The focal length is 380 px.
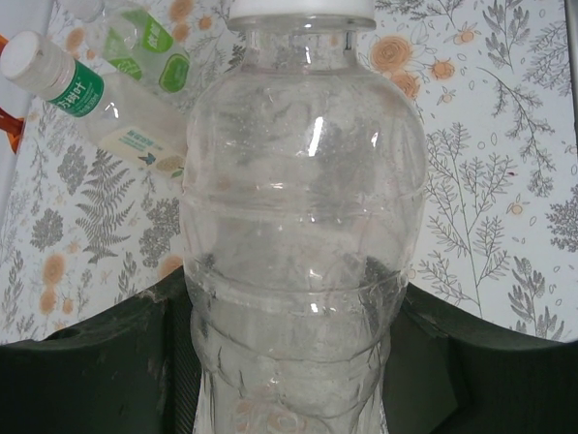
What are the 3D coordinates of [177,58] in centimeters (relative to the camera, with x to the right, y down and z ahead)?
(-12.6, -17.9, 42.5)

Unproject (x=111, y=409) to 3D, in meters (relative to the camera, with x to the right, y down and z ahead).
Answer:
(-0.031, 0.034, 0.066)

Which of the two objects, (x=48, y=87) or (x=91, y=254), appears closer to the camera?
(x=48, y=87)

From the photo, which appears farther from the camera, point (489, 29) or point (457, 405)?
point (489, 29)

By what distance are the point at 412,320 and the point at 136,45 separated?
1.312ft

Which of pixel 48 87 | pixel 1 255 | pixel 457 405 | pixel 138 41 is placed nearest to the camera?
pixel 457 405

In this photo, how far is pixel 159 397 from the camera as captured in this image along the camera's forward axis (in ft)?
0.284

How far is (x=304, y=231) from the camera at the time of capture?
8.3cm

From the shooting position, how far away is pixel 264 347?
0.085 meters

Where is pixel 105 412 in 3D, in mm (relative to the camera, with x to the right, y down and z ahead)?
(-31, 33, 64)

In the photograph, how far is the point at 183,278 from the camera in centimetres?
10.9

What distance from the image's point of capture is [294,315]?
0.084 meters

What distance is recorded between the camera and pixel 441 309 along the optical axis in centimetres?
9.1

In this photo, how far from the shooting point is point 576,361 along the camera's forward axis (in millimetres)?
42

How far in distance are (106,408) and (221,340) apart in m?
0.031

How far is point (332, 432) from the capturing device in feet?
0.292

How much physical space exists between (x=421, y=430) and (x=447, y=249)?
0.260m

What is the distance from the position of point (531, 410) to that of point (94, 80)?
0.339 m

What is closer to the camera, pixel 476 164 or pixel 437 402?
pixel 437 402

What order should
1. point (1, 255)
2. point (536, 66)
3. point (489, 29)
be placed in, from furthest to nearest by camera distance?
point (1, 255), point (489, 29), point (536, 66)

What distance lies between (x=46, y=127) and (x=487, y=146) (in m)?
0.590

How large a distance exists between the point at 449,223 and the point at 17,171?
603 millimetres

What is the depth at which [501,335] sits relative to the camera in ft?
0.238
